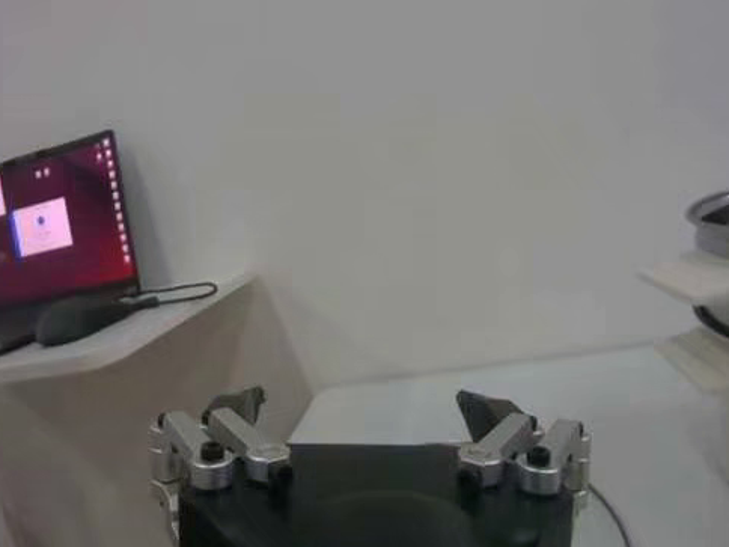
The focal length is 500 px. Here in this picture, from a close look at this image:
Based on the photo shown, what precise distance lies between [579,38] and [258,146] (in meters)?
0.46

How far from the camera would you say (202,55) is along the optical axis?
0.76 m

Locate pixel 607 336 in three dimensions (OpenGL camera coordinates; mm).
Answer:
(323, -84, -673)

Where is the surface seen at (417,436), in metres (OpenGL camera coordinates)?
(0.060, -0.185, -0.566)

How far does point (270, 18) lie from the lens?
2.368 ft

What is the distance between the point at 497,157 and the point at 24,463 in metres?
1.07

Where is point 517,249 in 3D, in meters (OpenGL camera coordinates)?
(0.207, 0.032, -0.685)

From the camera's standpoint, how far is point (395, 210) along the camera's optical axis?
0.72 meters

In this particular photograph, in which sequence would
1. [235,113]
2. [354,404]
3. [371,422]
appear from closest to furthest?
[371,422] → [354,404] → [235,113]

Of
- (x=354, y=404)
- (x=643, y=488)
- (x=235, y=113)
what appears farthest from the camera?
(x=235, y=113)

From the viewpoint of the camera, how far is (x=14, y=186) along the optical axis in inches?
34.17

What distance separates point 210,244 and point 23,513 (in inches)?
29.30

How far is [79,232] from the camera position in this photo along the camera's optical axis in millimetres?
824

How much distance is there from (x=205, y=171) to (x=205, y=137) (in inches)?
2.02

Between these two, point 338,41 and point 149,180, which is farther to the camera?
point 149,180

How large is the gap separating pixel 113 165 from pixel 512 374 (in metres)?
0.70

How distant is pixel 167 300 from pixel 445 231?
0.38 meters

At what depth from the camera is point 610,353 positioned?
0.67 m

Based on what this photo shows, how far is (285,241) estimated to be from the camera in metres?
0.77

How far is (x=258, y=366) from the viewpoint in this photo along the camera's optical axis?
0.81 metres

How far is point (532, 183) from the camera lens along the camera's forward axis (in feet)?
2.19

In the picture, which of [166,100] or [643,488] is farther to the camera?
[166,100]

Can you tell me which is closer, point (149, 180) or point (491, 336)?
point (491, 336)
